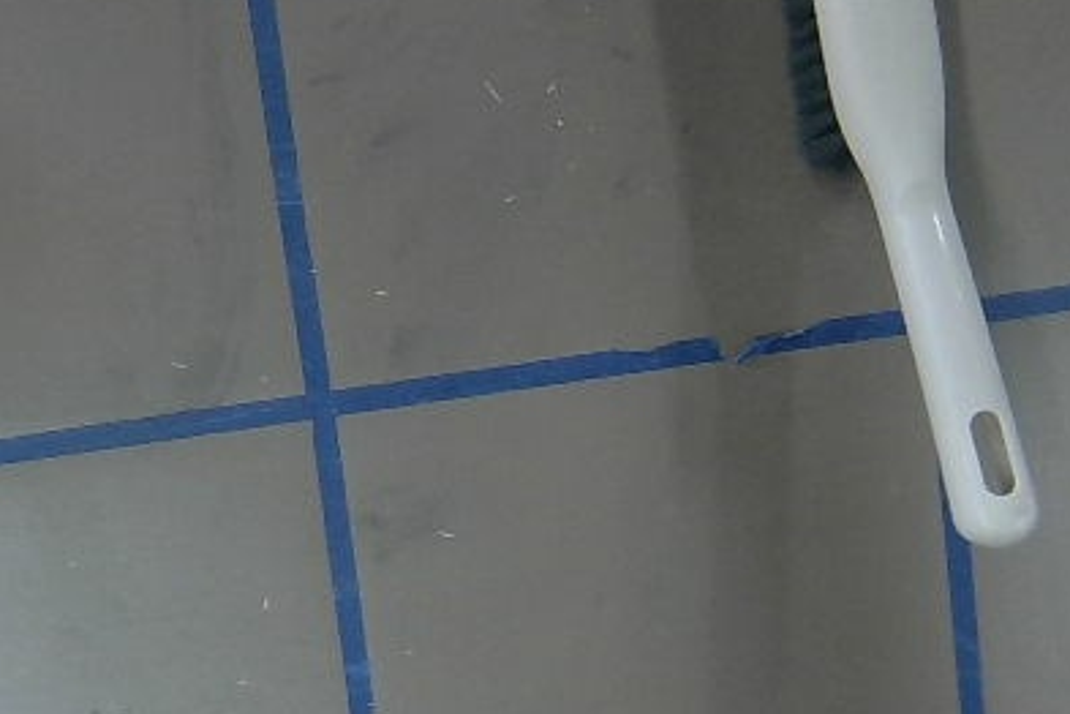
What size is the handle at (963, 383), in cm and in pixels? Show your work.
Real span ≈ 12.1 cm
Edge pixels: (914, 187), (1003, 544)
Span in the image = sqrt((1003 - 914)^2 + (544 - 187)^2) = 368 px
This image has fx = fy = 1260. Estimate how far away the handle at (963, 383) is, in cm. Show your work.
Distance = focal length * real span / span in the image = 1260 * 12.1 / 368 = 41.4 cm
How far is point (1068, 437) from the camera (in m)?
0.487
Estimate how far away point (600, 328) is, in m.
0.478
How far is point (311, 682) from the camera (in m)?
0.489
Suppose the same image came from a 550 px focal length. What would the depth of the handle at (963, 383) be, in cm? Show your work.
Distance = focal length * real span / span in the image = 550 * 12.1 / 368 = 18.1 cm
